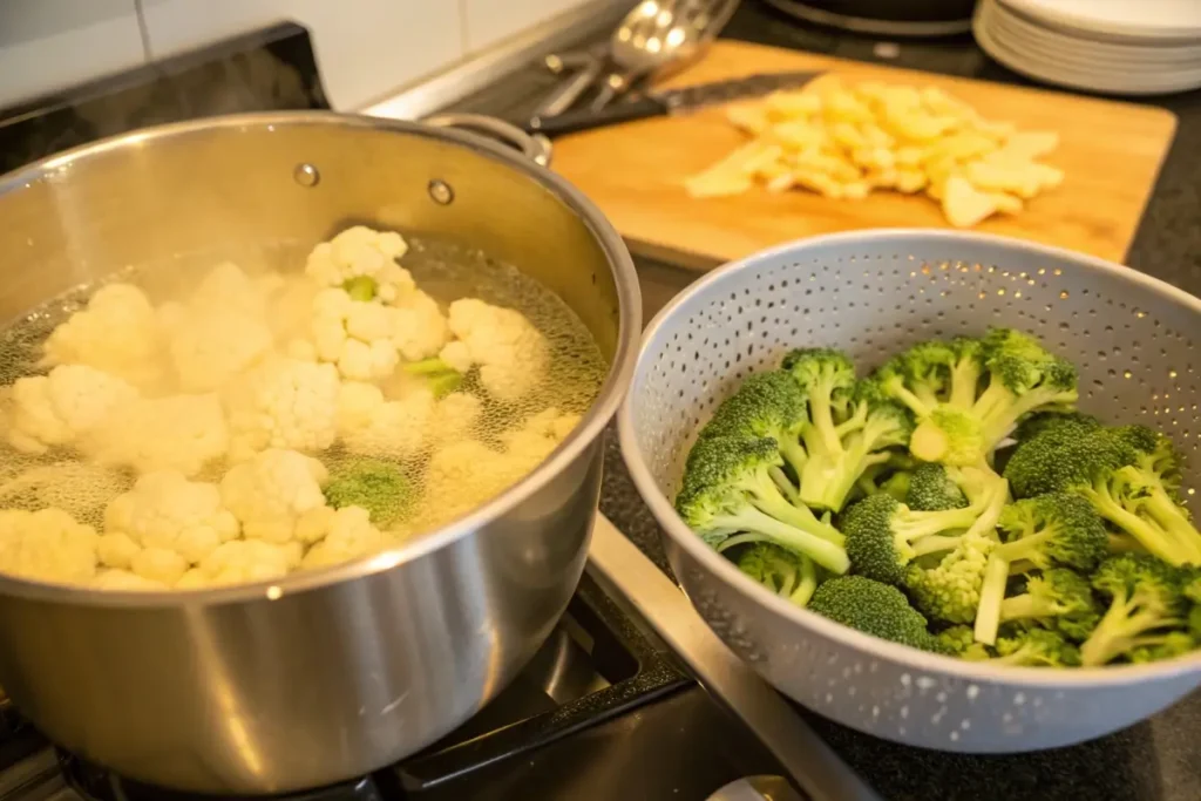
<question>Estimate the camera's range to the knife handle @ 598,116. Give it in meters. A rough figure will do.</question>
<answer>1.15 meters</answer>
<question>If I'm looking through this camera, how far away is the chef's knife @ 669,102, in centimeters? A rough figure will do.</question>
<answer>119 centimeters</answer>
